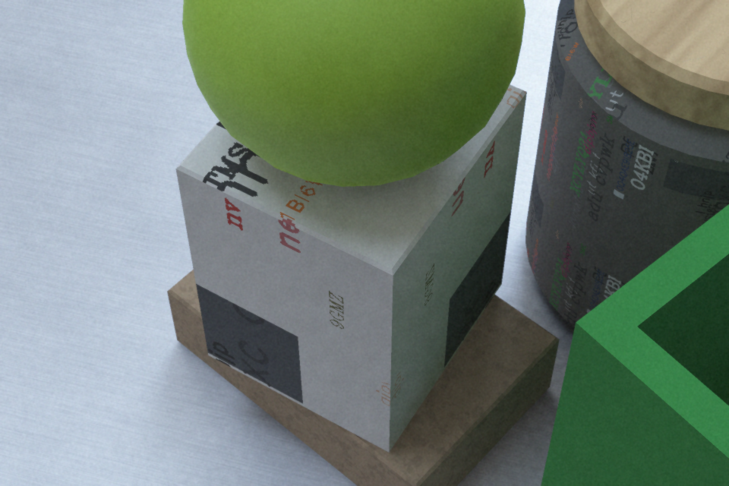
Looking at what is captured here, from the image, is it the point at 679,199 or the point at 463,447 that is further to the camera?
the point at 463,447

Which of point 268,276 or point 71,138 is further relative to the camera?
point 71,138

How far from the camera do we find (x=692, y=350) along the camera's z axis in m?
0.299

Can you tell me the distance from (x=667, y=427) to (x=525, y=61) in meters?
0.232

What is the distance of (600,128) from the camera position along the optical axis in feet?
1.098

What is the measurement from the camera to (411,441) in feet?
1.160

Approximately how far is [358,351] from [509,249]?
113mm

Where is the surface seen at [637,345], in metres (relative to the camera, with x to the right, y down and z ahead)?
(0.051, 0.019, 0.260)

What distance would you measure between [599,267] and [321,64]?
0.139m

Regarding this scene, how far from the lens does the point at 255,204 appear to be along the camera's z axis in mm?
300

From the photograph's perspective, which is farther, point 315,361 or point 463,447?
point 463,447

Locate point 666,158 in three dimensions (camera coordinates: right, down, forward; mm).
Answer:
(70, -20, 325)

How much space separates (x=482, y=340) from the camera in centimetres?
37.1

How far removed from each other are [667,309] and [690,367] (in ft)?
0.143

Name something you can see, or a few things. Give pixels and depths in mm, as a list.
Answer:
- box [349,271]: 297 mm

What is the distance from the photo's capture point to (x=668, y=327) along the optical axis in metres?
0.276

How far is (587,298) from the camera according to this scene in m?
0.384

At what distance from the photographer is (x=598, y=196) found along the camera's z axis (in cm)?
35.1
